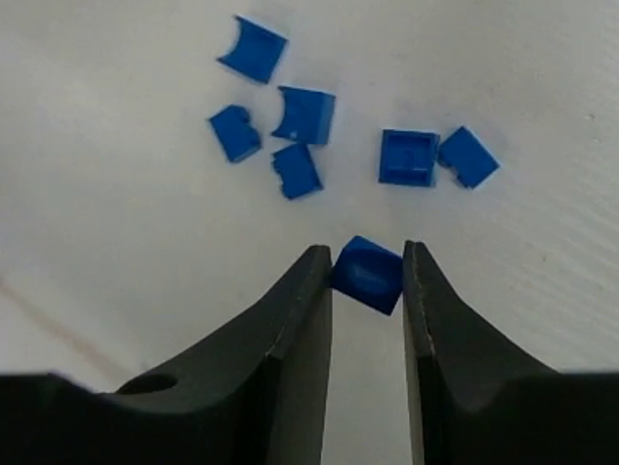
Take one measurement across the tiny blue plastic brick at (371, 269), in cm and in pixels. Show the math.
Actual size ~ 1.3 cm
Edge pixels: (357, 300), (383, 247)
Apparent size = sqrt((383 - 357)**2 + (300 - 247)**2) = 59 px
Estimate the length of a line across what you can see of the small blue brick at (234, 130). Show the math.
Actual size ~ 1.7 cm
Edge pixels: (224, 110), (248, 156)
Apparent size = sqrt((248 - 224)**2 + (156 - 110)**2) = 52 px
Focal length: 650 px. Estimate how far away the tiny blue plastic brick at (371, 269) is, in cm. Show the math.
Distance = focal length * actual size / apparent size = 650 * 1.3 / 59 = 14.3 cm
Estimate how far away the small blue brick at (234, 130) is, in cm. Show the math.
Distance = focal length * actual size / apparent size = 650 * 1.7 / 52 = 21.2 cm
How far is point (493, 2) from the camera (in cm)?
18.8
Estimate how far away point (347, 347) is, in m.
0.20
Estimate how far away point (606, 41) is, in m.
0.18
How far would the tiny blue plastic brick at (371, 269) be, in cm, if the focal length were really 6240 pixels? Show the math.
Distance = focal length * actual size / apparent size = 6240 * 1.3 / 59 = 137.5 cm
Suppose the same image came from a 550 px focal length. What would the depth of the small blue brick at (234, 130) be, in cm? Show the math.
Distance = focal length * actual size / apparent size = 550 * 1.7 / 52 = 18.0 cm
